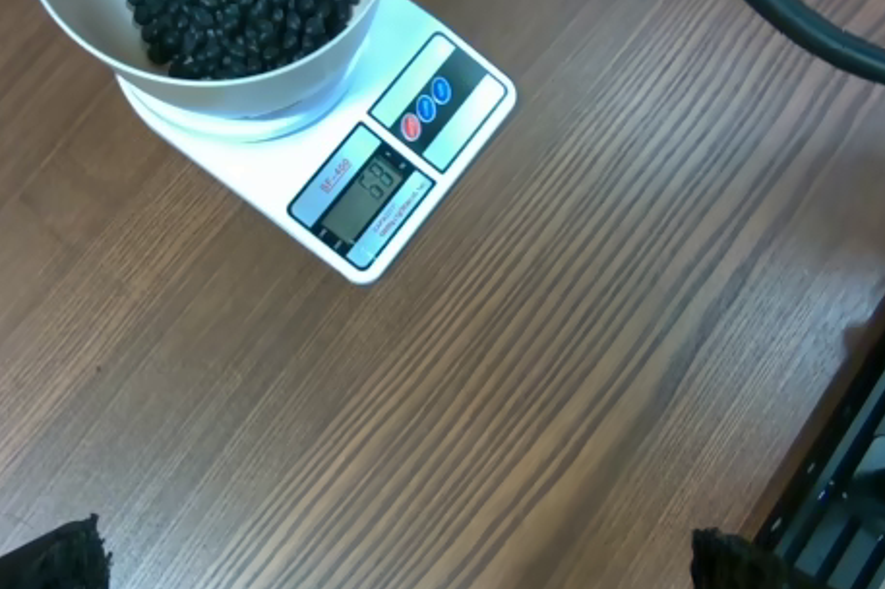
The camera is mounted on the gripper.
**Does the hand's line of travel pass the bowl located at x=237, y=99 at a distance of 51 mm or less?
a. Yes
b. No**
b. No

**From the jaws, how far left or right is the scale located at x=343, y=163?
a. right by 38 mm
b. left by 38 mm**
b. left by 38 mm

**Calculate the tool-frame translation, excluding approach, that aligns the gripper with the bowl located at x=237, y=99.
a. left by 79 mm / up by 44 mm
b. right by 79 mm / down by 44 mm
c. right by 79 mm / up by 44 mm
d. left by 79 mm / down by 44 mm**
a. left by 79 mm / up by 44 mm

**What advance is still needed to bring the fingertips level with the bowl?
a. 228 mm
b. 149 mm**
a. 228 mm

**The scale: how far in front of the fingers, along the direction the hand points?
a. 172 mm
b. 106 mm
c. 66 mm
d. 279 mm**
d. 279 mm

